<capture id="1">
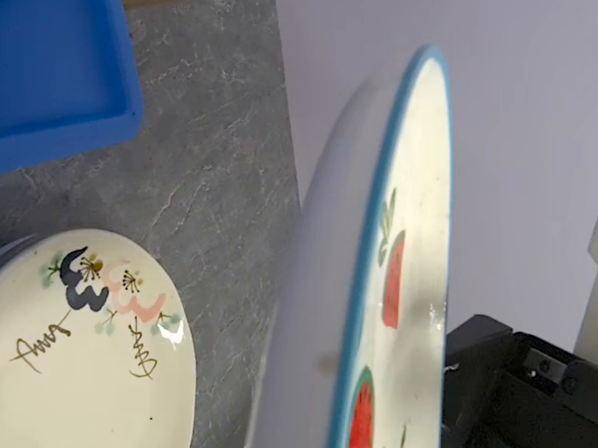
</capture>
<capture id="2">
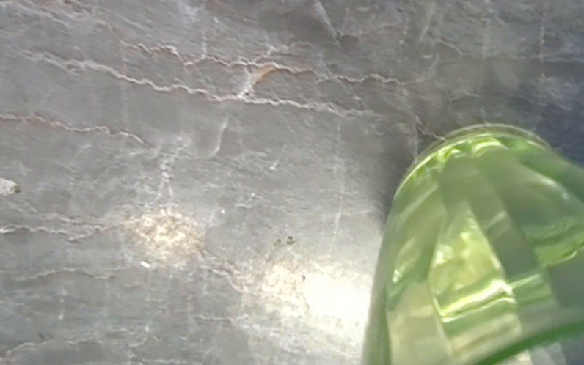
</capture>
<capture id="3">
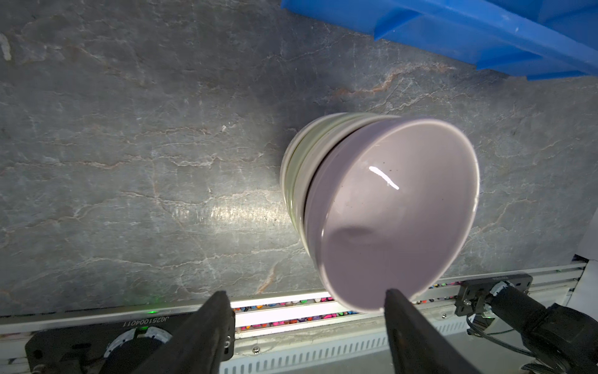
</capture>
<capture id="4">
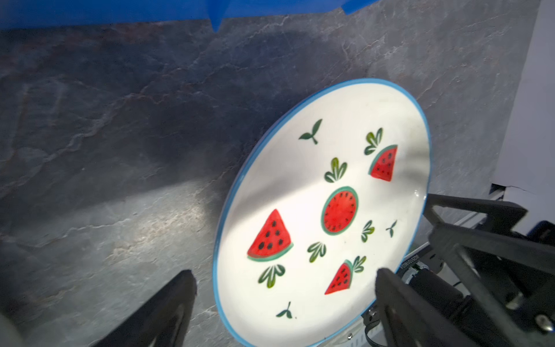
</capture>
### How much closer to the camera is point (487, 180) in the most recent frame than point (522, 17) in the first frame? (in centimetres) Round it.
23 cm

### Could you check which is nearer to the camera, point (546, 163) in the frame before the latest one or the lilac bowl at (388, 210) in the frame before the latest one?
the lilac bowl at (388, 210) in the frame before the latest one

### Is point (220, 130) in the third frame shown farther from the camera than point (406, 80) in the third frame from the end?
yes

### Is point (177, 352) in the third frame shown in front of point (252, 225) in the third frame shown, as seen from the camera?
yes

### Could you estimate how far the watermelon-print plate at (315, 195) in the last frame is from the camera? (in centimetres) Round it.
16 cm

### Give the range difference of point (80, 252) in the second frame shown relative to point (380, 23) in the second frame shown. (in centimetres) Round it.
3 cm

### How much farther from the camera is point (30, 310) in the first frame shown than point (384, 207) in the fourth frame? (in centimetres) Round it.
10 cm

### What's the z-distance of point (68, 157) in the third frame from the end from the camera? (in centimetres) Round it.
16 cm

